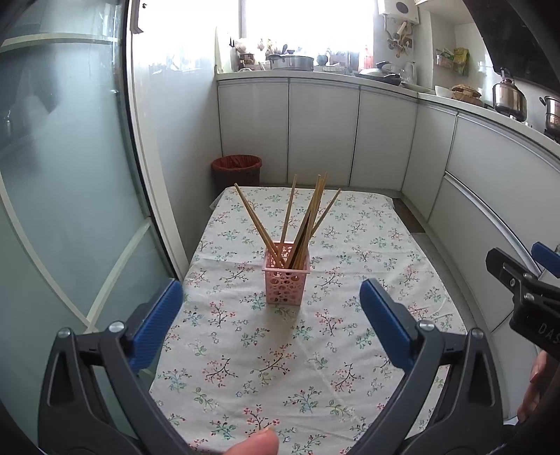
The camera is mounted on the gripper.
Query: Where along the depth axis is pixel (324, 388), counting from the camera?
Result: About 24.7 centimeters
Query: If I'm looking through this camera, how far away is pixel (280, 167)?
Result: About 127.6 centimeters
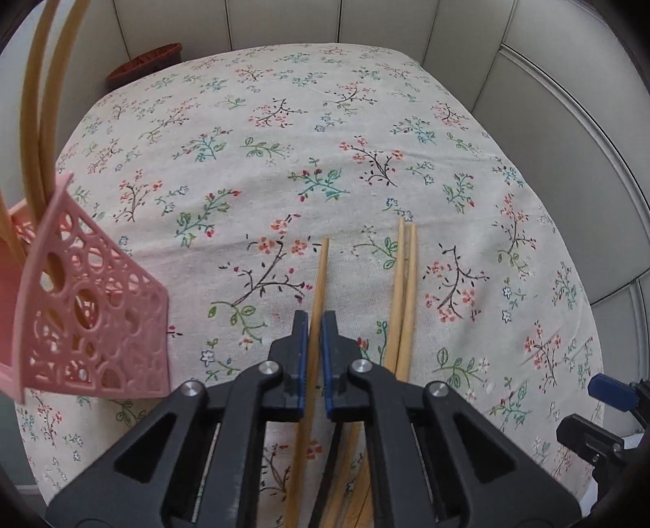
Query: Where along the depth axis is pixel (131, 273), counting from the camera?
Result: About 9.9 centimeters
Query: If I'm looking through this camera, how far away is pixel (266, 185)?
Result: About 17.1 centimeters
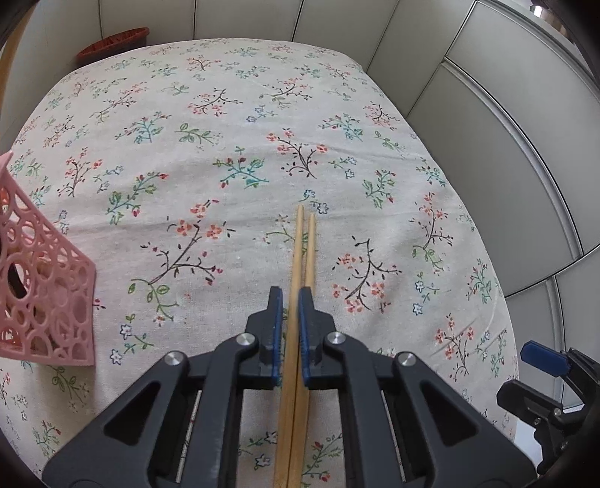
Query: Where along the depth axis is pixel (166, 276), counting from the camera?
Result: About 12.1 centimeters
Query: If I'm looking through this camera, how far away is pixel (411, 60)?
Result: About 60.5 centimeters
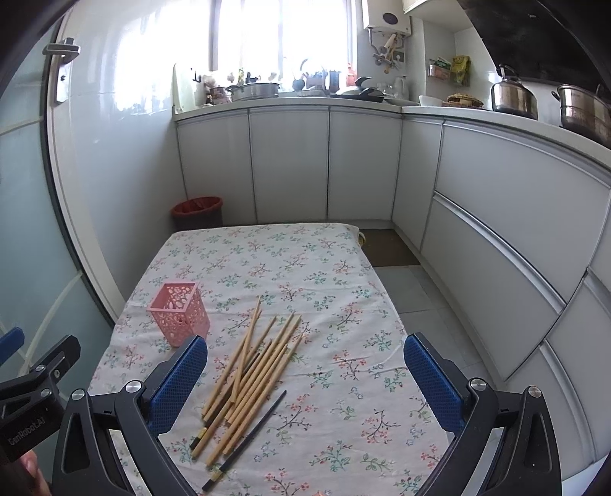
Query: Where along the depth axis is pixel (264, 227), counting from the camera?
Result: About 73.6 centimeters
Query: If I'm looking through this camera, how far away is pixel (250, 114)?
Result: About 95.6 centimeters
